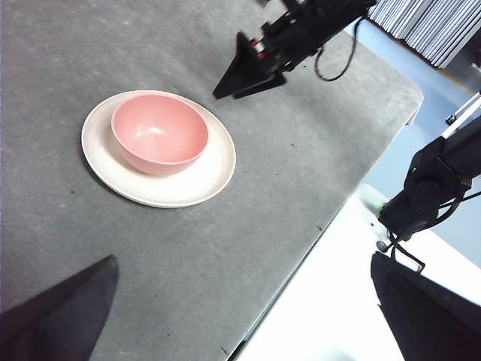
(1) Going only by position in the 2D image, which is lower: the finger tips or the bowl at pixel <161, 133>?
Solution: The finger tips.
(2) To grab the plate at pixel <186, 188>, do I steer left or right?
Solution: Left.
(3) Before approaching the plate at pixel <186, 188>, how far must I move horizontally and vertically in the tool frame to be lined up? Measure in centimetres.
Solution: 8.1 centimetres left, then 9.6 centimetres down.
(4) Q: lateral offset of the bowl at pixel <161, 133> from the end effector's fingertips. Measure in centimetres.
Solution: 12.1 centimetres left.
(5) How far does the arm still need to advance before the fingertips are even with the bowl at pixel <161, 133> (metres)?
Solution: 0.370 metres.
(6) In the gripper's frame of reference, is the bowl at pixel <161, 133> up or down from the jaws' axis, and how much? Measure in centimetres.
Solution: 3.5 centimetres down.
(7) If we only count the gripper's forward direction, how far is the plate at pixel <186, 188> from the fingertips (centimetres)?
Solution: 31.4 centimetres.
